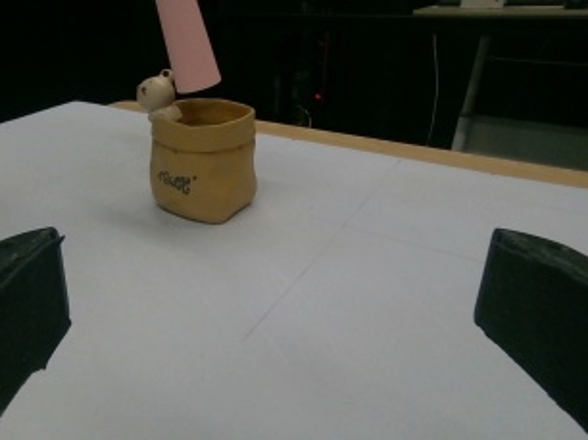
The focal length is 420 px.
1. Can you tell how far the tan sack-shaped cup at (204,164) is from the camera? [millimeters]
293 millimeters
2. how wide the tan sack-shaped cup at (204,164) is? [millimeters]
77 millimeters
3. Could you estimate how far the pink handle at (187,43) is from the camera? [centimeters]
25.9 centimeters
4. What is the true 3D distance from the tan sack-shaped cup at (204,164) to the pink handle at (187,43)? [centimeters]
7.9 centimeters
